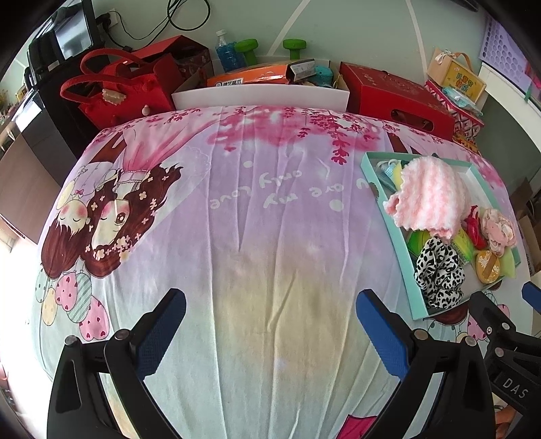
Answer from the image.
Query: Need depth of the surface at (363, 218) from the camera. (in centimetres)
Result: about 23.6cm
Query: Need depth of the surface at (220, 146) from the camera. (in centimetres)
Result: about 30.4cm
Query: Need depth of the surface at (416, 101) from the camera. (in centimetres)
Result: about 35.6cm
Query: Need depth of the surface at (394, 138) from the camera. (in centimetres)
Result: about 31.9cm
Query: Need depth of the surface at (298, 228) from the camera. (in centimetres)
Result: about 23.0cm
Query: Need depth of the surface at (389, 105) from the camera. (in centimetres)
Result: about 38.3cm
